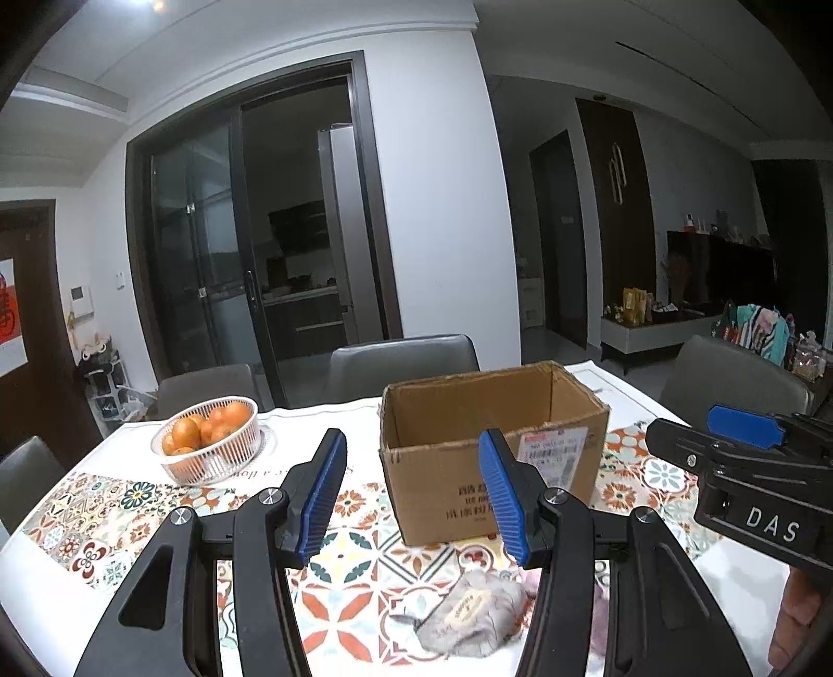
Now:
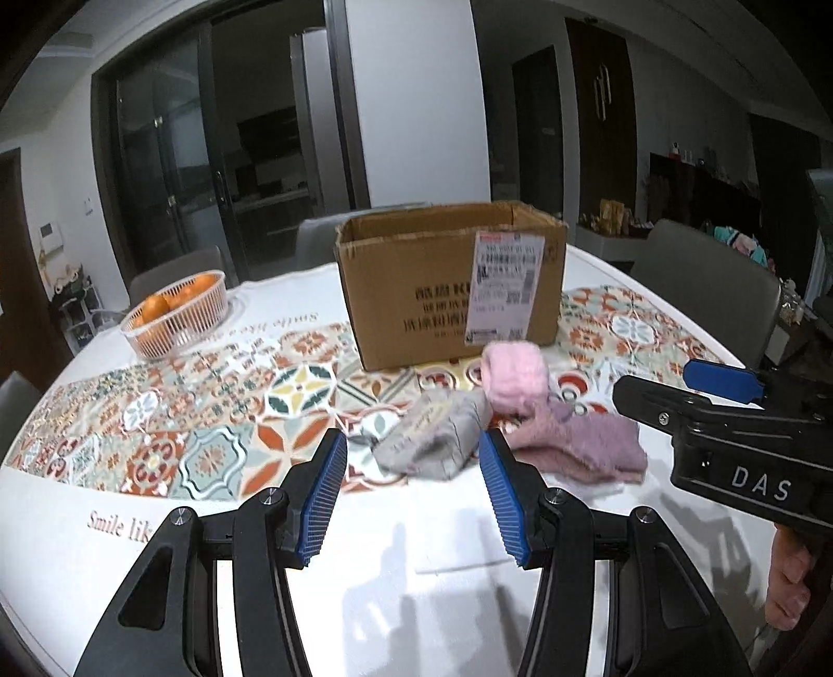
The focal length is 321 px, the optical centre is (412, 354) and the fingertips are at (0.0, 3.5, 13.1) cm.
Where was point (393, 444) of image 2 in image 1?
[435, 628]
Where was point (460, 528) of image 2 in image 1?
out of view
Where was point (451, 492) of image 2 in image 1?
[485, 665]
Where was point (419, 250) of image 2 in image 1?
[464, 455]
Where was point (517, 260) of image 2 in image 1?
[559, 452]
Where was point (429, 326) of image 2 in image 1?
[470, 514]
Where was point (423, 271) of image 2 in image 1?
[466, 472]
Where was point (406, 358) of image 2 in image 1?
[446, 535]
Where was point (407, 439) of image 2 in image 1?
[448, 626]
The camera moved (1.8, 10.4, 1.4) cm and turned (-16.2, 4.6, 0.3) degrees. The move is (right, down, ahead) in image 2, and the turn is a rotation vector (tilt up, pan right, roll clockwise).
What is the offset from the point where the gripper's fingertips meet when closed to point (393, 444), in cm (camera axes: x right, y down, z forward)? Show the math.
Same point in image 1: (435, 628)
Lens distortion: too large to triangulate
Estimated depth ≈ 25.6 cm
Right of the camera ≈ -1.6 cm
Down from the camera ≈ 7.4 cm
Offset = (right, down, depth) − fingertips = (-1.6, 7.4, 25.6) − (0.0, 3.5, 13.1) = (-1.6, 3.9, 12.5) cm
Between the fingers? no
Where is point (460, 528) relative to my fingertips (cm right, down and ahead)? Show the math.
Same point in image 1: out of view, so can't triangulate
Estimated depth ≈ 20.1 cm
Right of the camera ≈ 3.3 cm
Down from the camera ≈ 12.3 cm
Offset = (right, down, depth) − fingertips = (3.3, 12.3, 20.1) − (0.0, 3.5, 13.1) = (3.3, 8.8, 7.0) cm
Between the fingers? no
